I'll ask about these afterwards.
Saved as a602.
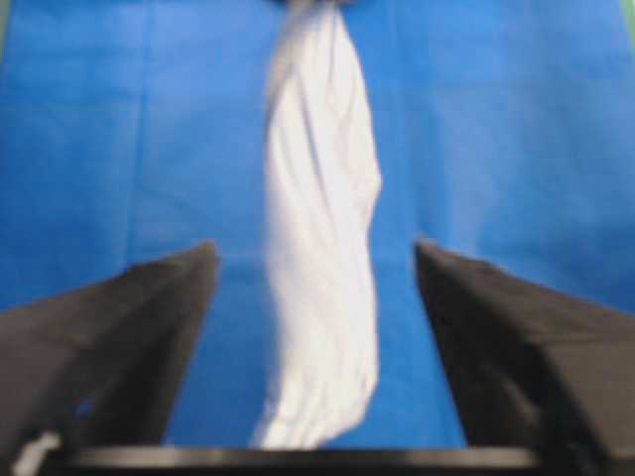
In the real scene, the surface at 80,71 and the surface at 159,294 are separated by 636 millimeters, point to point.
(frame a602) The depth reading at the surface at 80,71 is 691 millimeters.
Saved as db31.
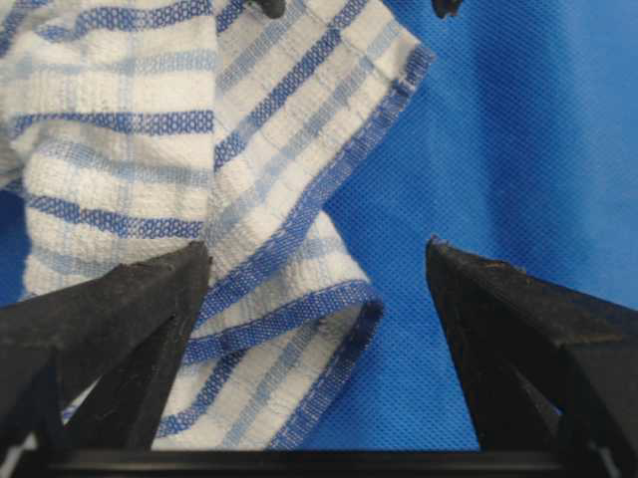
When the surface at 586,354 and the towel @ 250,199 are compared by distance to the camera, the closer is the surface at 586,354.
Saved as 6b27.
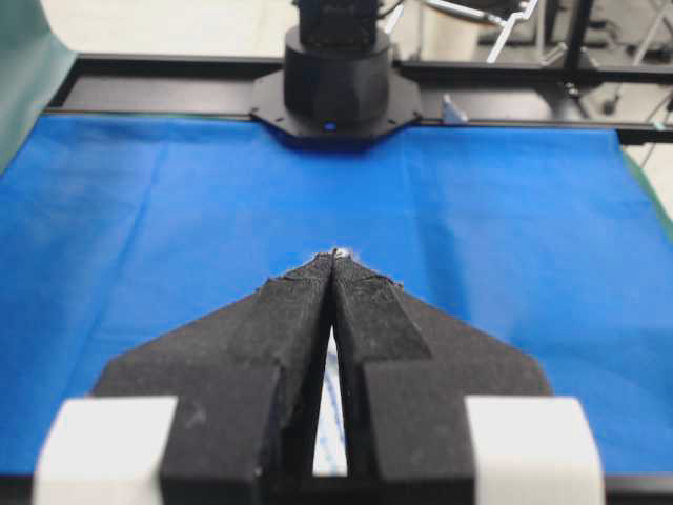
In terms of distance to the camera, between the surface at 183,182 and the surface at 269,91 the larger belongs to the surface at 269,91.
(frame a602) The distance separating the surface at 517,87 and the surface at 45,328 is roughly 648 millimeters.
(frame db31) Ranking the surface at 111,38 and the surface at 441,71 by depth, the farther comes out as the surface at 441,71.
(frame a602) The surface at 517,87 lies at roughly 667 millimeters from the camera.
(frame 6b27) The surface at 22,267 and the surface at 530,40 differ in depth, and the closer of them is the surface at 22,267.
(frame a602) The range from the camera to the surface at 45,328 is 100 millimeters.
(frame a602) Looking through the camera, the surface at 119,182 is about 633 millimeters away.
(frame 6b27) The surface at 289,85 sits 799 millimeters from the camera.
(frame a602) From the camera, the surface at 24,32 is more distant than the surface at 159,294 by 589 millimeters.
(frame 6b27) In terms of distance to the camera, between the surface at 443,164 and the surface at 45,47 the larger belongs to the surface at 45,47.
